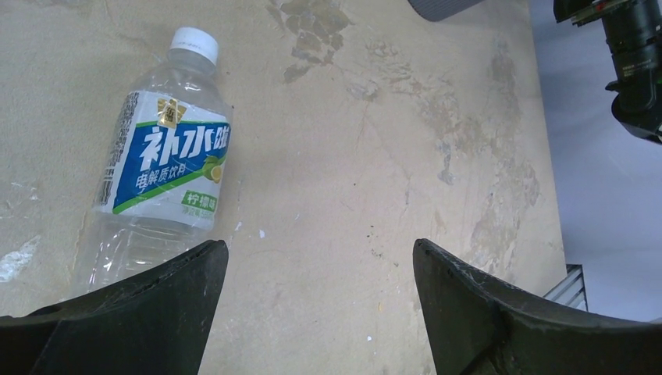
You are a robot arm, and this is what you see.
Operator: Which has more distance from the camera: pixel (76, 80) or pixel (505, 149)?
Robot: Pixel (505, 149)
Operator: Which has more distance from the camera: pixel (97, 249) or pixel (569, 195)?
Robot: Pixel (569, 195)
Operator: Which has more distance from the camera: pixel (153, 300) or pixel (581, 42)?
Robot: Pixel (581, 42)
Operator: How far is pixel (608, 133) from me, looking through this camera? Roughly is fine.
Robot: 0.60 m
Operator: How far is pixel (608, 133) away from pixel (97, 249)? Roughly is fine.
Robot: 0.77 m
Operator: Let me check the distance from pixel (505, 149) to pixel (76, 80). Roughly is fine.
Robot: 0.56 m
